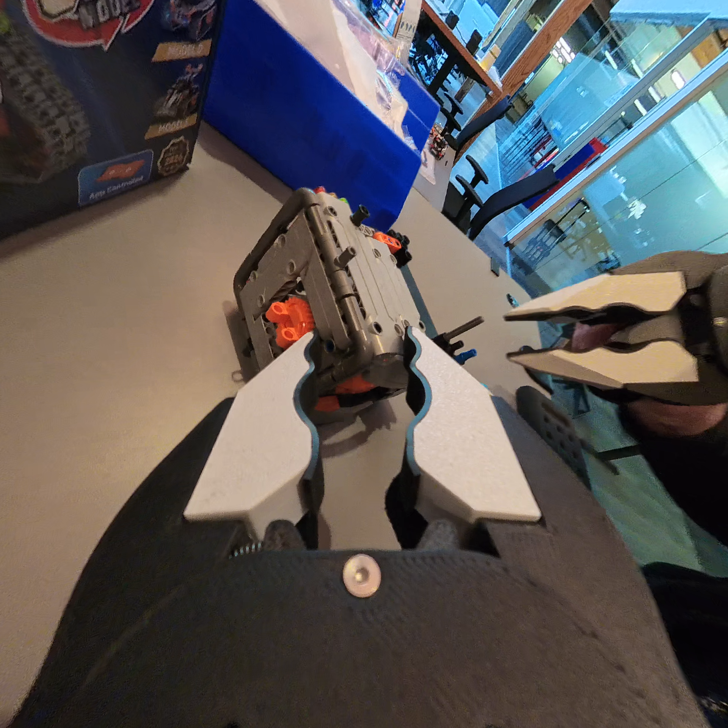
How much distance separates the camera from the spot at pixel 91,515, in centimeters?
12.8 cm
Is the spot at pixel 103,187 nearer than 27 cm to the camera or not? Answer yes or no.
yes
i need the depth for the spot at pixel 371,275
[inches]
6.0 in
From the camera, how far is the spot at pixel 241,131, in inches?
10.9 in
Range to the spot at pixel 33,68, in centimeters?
11.4 cm
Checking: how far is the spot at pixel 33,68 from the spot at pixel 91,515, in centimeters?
17.4 cm
